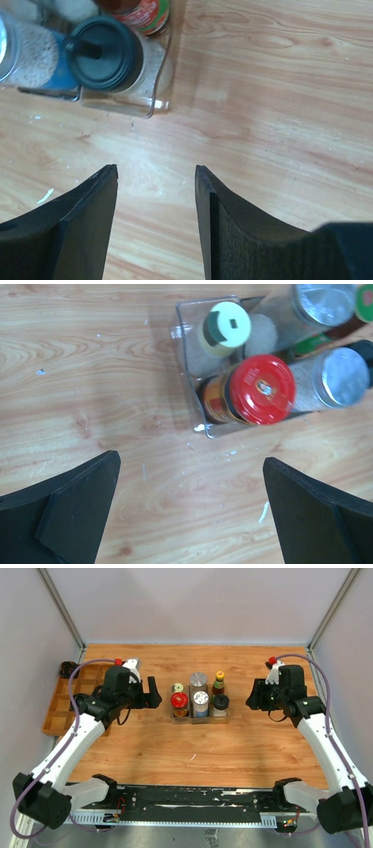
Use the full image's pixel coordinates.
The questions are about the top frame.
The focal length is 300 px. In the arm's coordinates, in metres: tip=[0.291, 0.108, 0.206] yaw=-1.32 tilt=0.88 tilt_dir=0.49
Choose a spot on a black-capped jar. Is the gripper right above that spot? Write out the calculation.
Black-capped jar: at (104, 53)
Spot straight below the gripper: (211, 146)
Error right in the picture: about -0.068 m
Error up in the picture: about 0.080 m
Picture right, in the arm's axes = (cos(yaw), sin(yaw)) = (cos(-1.32), sin(-1.32)) = (0.248, -0.969)
Picture up, in the arm's axes = (-sin(yaw), cos(yaw)) = (0.969, 0.248)
Move = error right * picture right + error up * picture up = -0.068 * (0.248, -0.969) + 0.080 * (0.969, 0.248) = (0.061, 0.086) m
New position = tip + move = (0.291, 0.108) + (0.061, 0.086) = (0.352, 0.194) m
Length of the move = sqrt(0.061^2 + 0.086^2) = 0.105 m
Lined up (within 0.02 m)? 0.105 >= 0.02, so no
